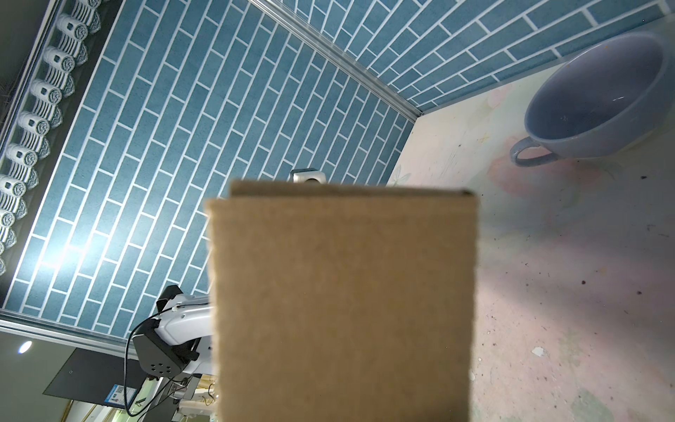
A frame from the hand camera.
The estimated depth of the spot at pixel 311,84 from the camera is 74.0 centimeters.
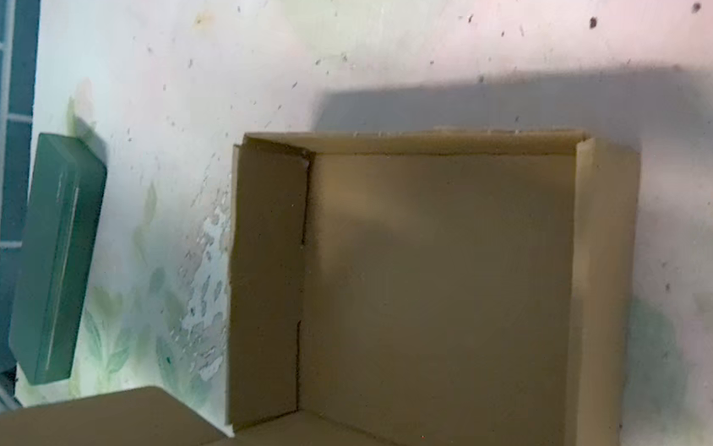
The estimated depth of the spot at pixel 344,289 from the camera is 31.8 centimeters.
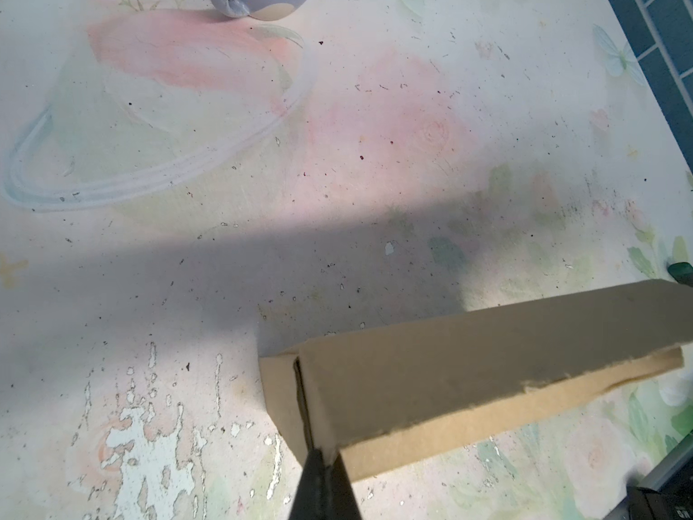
The estimated depth of the spot at pixel 608,281 from the camera is 39.6 centimeters.
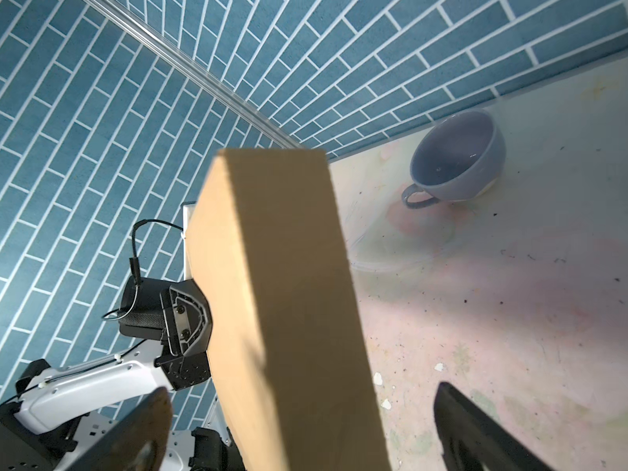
The estimated depth of the spot at pixel 395,216 from the camera is 53.5 centimeters.
